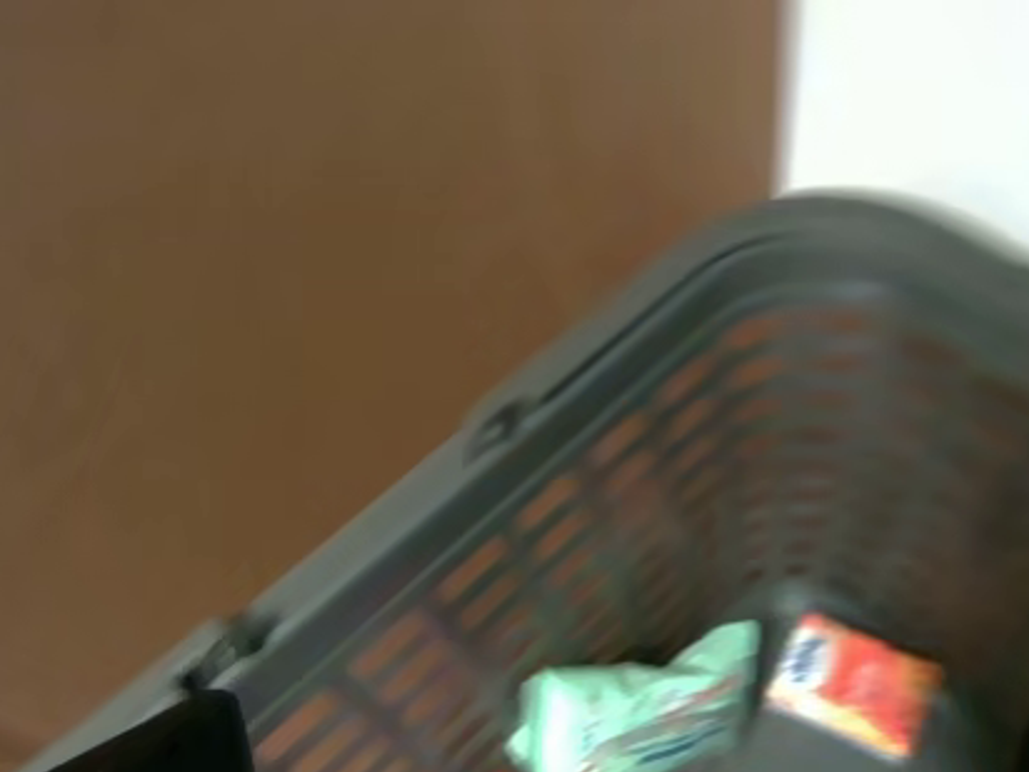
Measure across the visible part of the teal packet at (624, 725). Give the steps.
True span ≈ 12.0 cm
Edge pixels: (508, 755), (748, 695)
Span in pixels = √((748 − 508)² + (755 − 695)²) = 247 px
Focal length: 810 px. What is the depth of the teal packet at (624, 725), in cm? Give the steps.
Depth = focal length × true span ÷ span in pixels = 810 × 12.0 ÷ 247 = 39.4 cm
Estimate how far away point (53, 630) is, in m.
0.365
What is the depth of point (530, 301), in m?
0.496
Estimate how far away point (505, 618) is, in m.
0.307
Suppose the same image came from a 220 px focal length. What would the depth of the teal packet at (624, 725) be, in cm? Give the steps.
Depth = focal length × true span ÷ span in pixels = 220 × 12.0 ÷ 247 = 10.7 cm
